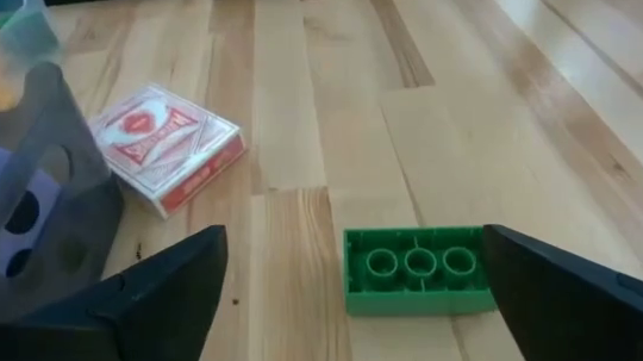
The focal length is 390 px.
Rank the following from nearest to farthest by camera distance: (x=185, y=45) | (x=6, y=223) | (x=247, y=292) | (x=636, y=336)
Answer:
(x=636, y=336) → (x=6, y=223) → (x=247, y=292) → (x=185, y=45)

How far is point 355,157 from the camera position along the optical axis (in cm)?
23.2

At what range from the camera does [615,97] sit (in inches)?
9.85

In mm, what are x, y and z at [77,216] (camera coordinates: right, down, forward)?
(-111, 16, 175)

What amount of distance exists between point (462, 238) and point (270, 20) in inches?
10.77

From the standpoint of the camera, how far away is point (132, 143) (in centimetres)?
22.6

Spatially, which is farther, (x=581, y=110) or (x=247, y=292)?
(x=581, y=110)

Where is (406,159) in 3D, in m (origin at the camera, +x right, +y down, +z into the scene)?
(0.050, -0.013, 0.229)

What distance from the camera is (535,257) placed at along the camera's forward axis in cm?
8.4

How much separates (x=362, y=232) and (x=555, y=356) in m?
0.098

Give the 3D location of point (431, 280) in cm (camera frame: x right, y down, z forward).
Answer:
(4.6, 4.2, 16.1)

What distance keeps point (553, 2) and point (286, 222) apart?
31.8 centimetres

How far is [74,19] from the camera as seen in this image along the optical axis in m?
0.385

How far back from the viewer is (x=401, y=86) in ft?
0.902

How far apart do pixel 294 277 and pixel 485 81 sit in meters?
0.194

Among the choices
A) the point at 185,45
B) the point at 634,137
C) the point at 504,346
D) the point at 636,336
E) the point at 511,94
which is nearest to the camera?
the point at 636,336

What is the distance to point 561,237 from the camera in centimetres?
18.7

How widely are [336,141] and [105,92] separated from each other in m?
0.190

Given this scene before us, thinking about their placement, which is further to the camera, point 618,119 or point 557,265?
point 618,119

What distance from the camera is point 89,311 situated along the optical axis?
0.199ft

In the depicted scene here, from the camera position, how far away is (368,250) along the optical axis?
0.564 feet

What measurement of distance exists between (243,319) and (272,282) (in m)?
0.021

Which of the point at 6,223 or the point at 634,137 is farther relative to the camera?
the point at 634,137
